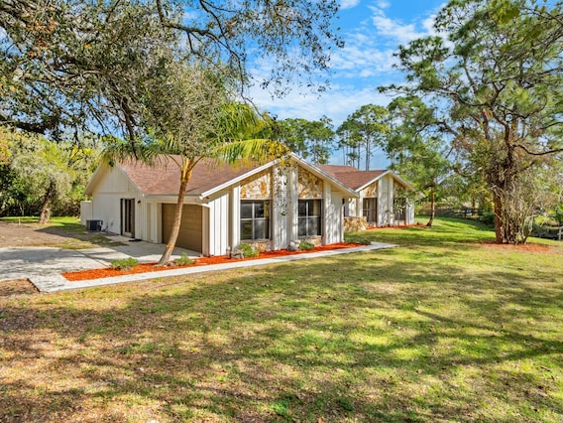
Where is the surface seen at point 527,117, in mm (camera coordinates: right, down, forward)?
(10293, -3918, 15304)

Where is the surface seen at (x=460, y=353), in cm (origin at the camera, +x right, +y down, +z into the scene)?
(252, 201, 512)

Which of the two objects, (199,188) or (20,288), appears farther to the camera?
(199,188)

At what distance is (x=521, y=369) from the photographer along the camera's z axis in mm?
4736

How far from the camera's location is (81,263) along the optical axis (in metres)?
11.0

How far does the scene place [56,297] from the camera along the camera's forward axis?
734 centimetres

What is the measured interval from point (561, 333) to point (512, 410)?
126 inches

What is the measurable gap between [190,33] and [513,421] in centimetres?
722

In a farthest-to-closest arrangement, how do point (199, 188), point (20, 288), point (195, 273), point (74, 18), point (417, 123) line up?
point (417, 123) > point (199, 188) > point (195, 273) > point (20, 288) > point (74, 18)

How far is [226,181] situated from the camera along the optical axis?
12534 mm

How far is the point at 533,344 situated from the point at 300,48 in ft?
20.2

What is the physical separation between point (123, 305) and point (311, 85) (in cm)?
564

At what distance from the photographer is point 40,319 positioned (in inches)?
234

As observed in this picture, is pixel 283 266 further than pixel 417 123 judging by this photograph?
No

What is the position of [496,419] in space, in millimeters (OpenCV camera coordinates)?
(2127, 2063, 3618)

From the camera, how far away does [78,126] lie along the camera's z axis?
5.27m

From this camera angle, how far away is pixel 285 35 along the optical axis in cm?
638

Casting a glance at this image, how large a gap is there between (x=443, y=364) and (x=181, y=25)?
6.73 metres

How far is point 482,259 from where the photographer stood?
1342 cm

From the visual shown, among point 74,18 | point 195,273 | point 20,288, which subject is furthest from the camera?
point 195,273

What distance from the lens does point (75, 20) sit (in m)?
4.55

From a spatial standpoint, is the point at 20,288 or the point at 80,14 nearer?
the point at 80,14

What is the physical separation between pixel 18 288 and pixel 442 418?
29.1 ft
